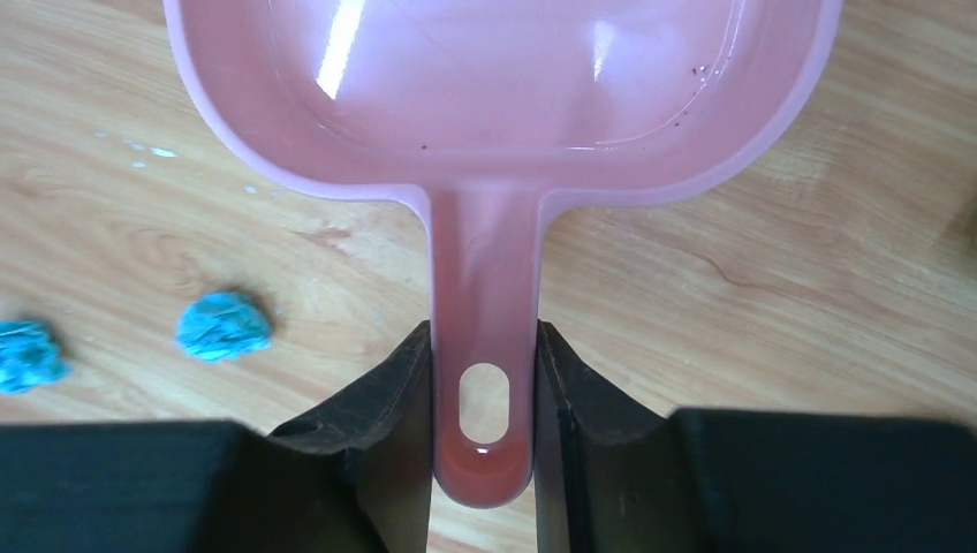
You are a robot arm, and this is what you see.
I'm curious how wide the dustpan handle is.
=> Approx. 25 millimetres
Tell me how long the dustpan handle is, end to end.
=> Approx. 81 millimetres
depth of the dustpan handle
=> Approx. 115 millimetres
